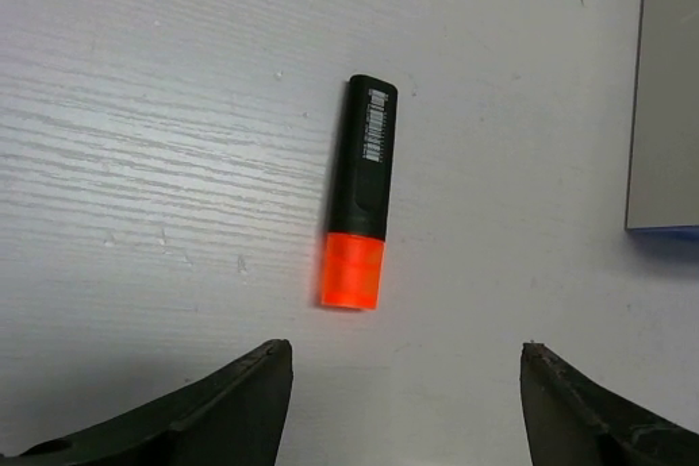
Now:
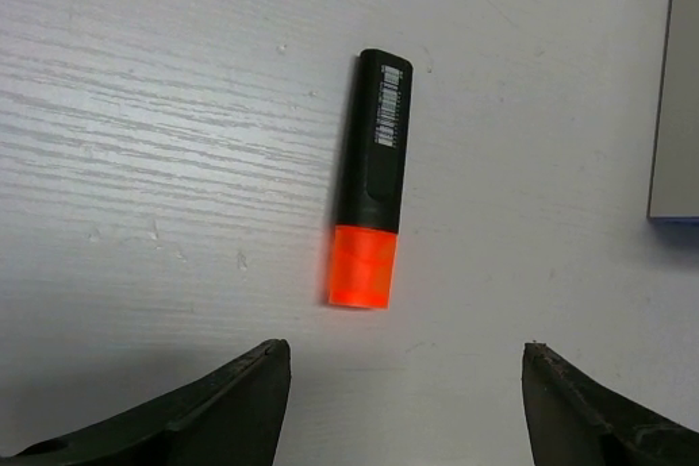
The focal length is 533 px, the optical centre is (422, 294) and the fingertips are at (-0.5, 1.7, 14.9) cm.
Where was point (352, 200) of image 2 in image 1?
[342, 209]
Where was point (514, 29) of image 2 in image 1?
[492, 56]
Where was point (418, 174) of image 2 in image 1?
[404, 188]
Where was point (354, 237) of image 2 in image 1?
[345, 243]
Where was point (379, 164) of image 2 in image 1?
[367, 177]
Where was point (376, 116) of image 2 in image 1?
[364, 134]
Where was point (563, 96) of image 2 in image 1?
[540, 116]
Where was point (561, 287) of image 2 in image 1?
[543, 293]
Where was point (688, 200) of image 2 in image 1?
[662, 211]
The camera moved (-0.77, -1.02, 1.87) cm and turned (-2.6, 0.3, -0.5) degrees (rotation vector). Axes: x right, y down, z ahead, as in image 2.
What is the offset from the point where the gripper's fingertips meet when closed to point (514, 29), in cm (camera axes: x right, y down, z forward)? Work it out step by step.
Match in image 1: (492, 56)
Lens distortion: small
Corrected for the turn = (492, 56) rotated by (2.6, -0.3, 0.5) degrees = (493, 27)
Parallax in x = 493 - 514 = -21 px
Pixels from centre = 493 - 422 = 71 px
Depth = (focal length * move right - pixels from centre * move ahead) / parallax = (533 * (-0.77) - 71 * 1.87) / (-21) = (-410.41 - 132.77) / (-21) = -543.18 / (-21) = 25.9 cm
Right of the camera = (x - centre x) * depth / focal length = (514 - 422) * 25.9 / 533 = 4.5 cm
Down from the camera = (y - centre y) * depth / focal length = (29 - 294) * 25.9 / 533 = -12.9 cm
Offset = (right, down, depth) - fingertips = (4.5, -12.9, 25.9) - (-0.5, 1.7, 14.9) = (5.0, -14.6, 11.0) cm
Would closing now pinch that exact spot? no
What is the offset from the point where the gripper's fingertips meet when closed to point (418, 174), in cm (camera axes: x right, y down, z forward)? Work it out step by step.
Match in image 1: (404, 188)
Lens distortion: small
Corrected for the turn = (404, 188) rotated by (2.6, -0.3, 0.5) degrees = (402, 162)
Parallax in x = 402 - 418 = -16 px
Pixels from centre = 402 - 422 = -20 px
Depth = (focal length * move right - pixels from centre * move ahead) / parallax = (533 * (-0.77) - (-20) * 1.87) / (-16) = (-410.41 - (-37.4)) / (-16) = -373.01 / (-16) = 23.3 cm
Right of the camera = (x - centre x) * depth / focal length = (418 - 422) * 23.3 / 533 = -0.2 cm
Down from the camera = (y - centre y) * depth / focal length = (174 - 294) * 23.3 / 533 = -5.2 cm
Offset = (right, down, depth) - fingertips = (-0.2, -5.2, 23.3) - (-0.5, 1.7, 14.9) = (0.3, -6.9, 8.4) cm
Would closing now pinch that exact spot? no
